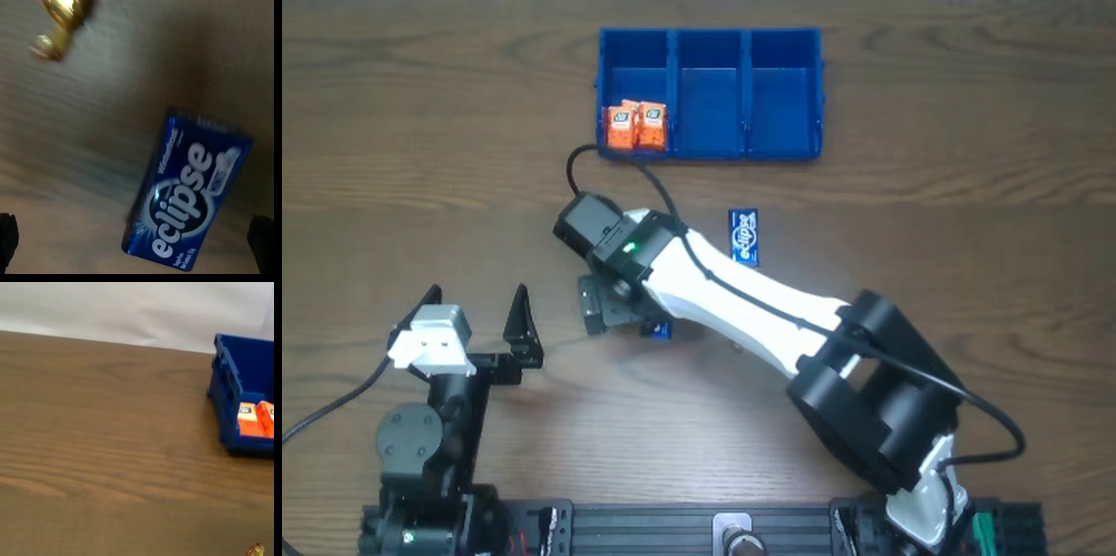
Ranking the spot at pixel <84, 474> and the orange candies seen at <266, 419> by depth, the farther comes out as the orange candies seen at <266, 419>.
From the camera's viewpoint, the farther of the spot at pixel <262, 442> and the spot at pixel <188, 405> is the spot at pixel <188, 405>.
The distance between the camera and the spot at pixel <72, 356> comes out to 21.3 inches.
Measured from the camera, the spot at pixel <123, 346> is 23.3 inches away.
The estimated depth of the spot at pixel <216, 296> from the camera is 21.9 inches.
